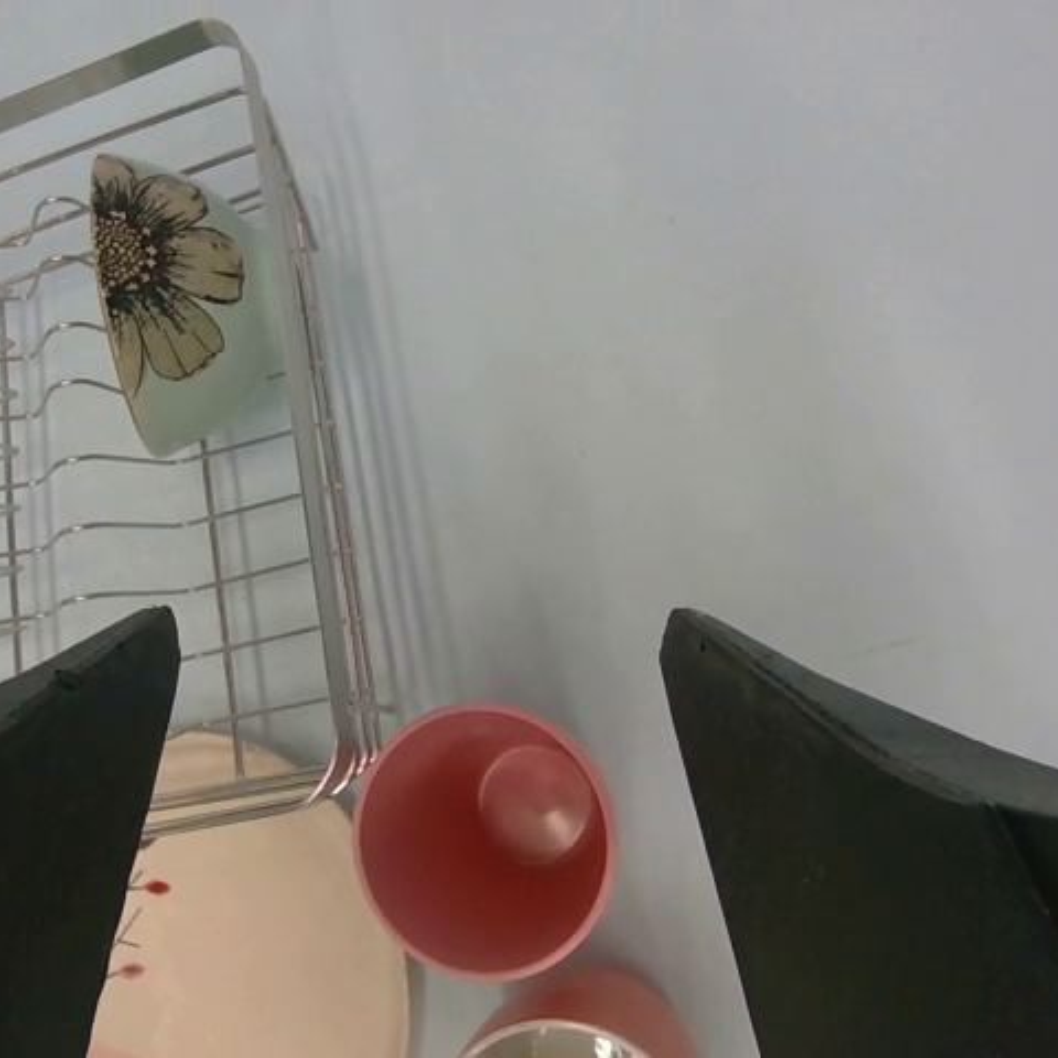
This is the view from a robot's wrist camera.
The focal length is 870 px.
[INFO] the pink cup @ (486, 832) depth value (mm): 337
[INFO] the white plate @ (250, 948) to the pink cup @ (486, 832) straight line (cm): 11.5
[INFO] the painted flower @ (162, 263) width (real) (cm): 5.1
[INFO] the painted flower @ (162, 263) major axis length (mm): 72
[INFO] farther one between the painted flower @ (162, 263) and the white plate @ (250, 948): white plate
